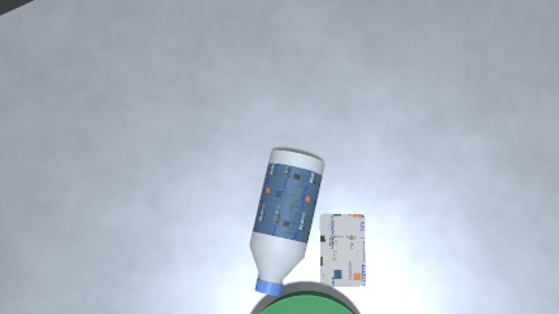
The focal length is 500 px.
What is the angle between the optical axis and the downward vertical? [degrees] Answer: 11
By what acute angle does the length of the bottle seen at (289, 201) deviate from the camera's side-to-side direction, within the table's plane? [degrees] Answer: 77
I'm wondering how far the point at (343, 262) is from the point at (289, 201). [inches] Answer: 4.3
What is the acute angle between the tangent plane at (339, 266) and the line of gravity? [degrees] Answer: 90
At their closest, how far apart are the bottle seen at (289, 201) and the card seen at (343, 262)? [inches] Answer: 0.7
